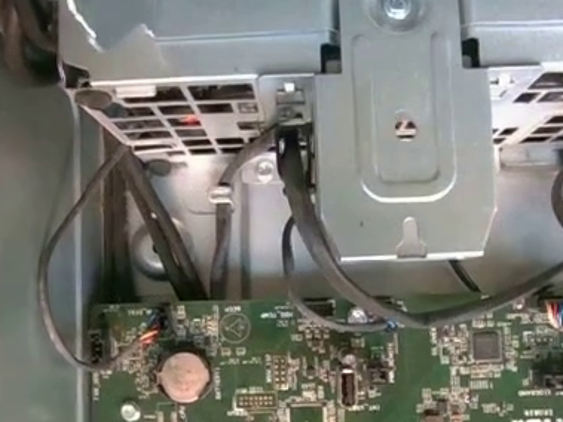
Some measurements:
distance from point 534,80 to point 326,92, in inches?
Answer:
approx. 2.6 in
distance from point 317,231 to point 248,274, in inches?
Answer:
approx. 3.6 in
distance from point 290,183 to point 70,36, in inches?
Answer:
approx. 3.0 in
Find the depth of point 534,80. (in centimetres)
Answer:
approx. 18.0 cm
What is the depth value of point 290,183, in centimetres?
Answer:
approx. 17.9 cm
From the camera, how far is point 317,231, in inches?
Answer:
approx. 6.8 in
